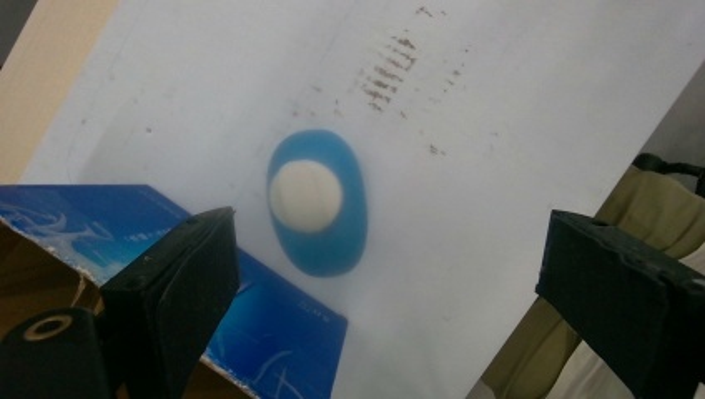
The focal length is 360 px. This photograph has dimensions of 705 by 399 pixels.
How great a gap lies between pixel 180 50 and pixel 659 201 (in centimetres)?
56.6

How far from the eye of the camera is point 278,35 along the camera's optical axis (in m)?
0.348

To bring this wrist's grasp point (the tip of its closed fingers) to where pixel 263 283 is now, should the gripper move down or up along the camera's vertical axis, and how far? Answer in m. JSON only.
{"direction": "down", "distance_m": 0.067}

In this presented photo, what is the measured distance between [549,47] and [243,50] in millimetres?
291

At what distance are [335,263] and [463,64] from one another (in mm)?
227

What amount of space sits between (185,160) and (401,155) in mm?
214

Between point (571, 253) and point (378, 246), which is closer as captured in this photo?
point (571, 253)

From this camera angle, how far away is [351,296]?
35.7cm

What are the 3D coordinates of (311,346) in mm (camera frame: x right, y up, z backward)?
(-31, -111, -273)

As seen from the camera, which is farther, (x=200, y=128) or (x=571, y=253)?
(x=200, y=128)

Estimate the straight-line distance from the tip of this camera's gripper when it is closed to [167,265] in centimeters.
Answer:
6.4

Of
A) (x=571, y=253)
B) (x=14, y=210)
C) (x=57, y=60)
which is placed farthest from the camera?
(x=57, y=60)

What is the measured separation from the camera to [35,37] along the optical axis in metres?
0.365

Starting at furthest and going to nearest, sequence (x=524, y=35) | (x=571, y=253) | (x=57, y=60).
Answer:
1. (x=57, y=60)
2. (x=524, y=35)
3. (x=571, y=253)

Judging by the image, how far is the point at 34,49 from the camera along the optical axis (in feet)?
1.202

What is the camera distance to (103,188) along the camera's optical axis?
30.0 cm

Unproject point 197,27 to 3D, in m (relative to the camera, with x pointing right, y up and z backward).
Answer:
(-0.153, 0.170, -0.352)

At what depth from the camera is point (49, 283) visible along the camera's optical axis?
0.996 ft

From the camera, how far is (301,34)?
1.137 feet

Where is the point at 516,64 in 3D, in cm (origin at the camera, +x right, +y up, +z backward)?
(15.3, 12.8, -33.7)

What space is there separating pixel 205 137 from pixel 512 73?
30.3cm

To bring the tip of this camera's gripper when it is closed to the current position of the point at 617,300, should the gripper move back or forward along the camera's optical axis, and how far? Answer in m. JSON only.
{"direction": "back", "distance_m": 0.042}

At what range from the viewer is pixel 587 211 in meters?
0.342

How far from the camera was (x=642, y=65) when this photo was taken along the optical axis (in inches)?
13.05

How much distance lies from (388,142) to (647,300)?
292 mm

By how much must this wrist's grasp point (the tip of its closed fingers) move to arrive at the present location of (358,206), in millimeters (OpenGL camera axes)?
(-4, 1, -238)

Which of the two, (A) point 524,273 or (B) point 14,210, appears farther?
(A) point 524,273
